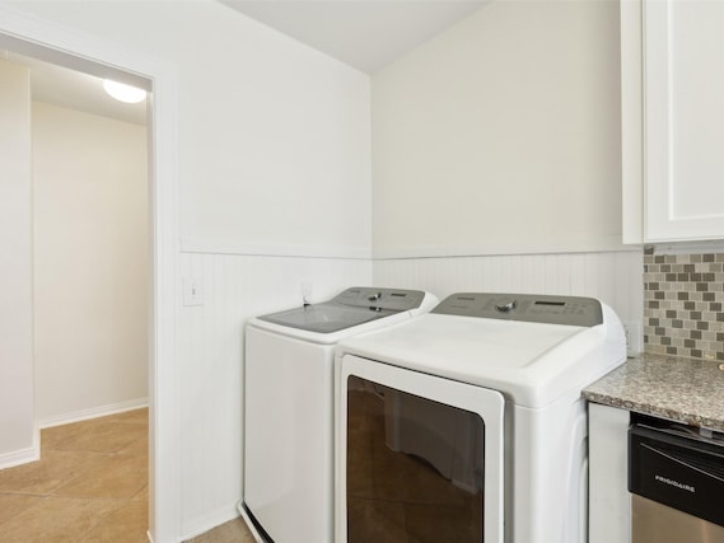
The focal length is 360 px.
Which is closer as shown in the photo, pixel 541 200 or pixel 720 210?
pixel 720 210

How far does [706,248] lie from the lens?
3.97 feet

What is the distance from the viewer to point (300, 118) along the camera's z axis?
2.12m

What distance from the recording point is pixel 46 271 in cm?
294

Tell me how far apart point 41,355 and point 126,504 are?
173 centimetres

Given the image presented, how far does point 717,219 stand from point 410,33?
1711 millimetres

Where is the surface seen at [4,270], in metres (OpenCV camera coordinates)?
(-2.21, -0.01, 2.34)

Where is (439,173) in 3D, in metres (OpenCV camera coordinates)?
(0.44, -0.55, 2.03)

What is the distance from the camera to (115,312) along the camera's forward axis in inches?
127

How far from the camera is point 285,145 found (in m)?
2.06

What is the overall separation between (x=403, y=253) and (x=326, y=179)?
66 cm

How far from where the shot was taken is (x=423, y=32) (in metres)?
2.00

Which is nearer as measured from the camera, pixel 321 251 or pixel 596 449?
pixel 596 449

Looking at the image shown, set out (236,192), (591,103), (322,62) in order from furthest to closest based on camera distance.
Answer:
1. (322,62)
2. (236,192)
3. (591,103)

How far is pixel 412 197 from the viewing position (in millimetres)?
2186

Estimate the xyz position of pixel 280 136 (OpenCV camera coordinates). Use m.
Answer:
(-0.45, -0.75, 2.03)

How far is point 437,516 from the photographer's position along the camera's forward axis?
3.01 ft

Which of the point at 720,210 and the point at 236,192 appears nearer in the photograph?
the point at 720,210

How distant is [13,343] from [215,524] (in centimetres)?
178

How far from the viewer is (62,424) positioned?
2948 millimetres

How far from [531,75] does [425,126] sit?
24.4 inches

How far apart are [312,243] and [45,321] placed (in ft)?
7.79

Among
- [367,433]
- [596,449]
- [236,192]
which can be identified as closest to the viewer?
[596,449]
